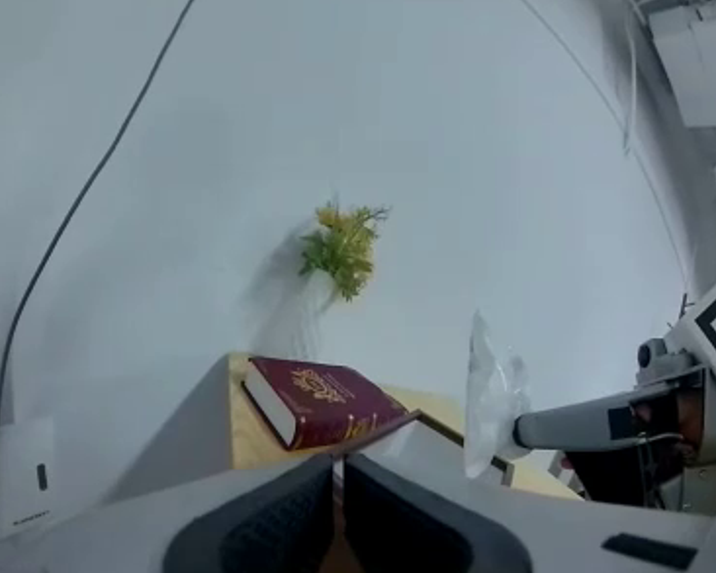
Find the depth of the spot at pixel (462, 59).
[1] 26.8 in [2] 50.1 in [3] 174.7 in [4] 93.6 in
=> 1
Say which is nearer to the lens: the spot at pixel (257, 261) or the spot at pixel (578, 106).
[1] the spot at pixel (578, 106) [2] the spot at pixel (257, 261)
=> 2
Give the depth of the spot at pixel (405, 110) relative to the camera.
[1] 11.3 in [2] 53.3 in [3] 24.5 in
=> 3
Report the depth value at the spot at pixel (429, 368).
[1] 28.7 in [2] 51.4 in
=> 1
